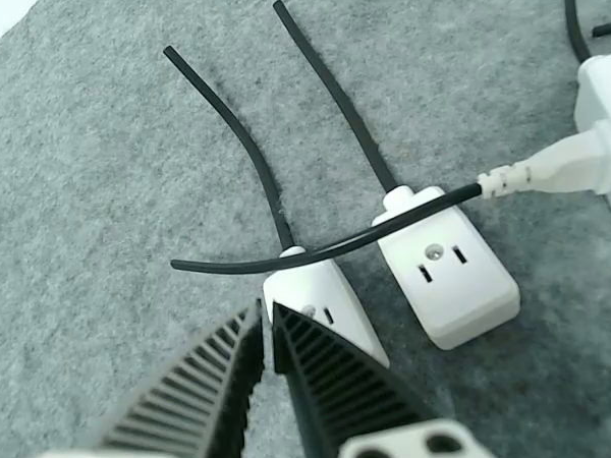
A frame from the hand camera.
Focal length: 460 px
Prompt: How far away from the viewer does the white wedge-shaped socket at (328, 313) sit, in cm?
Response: 15 cm.

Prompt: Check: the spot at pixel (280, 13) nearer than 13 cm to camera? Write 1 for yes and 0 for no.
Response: 0

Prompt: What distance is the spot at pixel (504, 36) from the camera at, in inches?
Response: The spot at pixel (504, 36) sits about 7 in away.

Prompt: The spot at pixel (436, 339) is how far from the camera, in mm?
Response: That's 141 mm.

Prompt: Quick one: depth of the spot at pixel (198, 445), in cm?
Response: The spot at pixel (198, 445) sits about 8 cm away.

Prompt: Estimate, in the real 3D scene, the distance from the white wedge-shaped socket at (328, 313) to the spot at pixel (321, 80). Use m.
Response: Roughly 0.12 m.

